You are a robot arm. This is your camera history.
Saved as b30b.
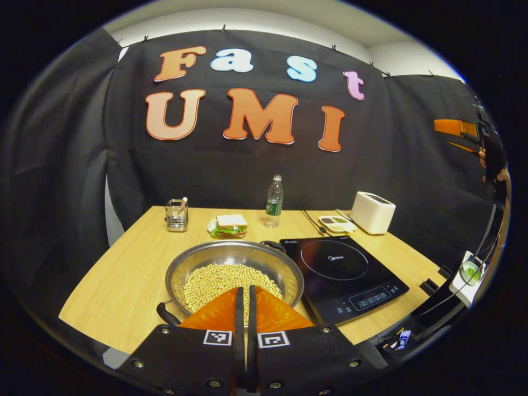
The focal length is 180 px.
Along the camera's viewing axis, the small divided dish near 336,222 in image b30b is 73.1 cm out.
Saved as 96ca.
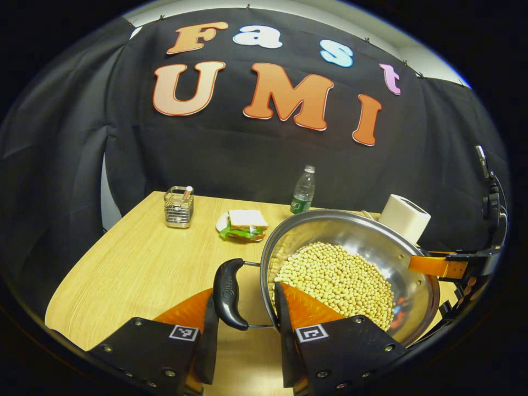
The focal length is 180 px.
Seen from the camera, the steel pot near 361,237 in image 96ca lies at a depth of 27.6 cm.
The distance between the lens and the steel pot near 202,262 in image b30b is 36.2 cm.
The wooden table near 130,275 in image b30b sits 28.9 cm from the camera.
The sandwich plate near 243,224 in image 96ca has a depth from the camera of 45.7 cm.
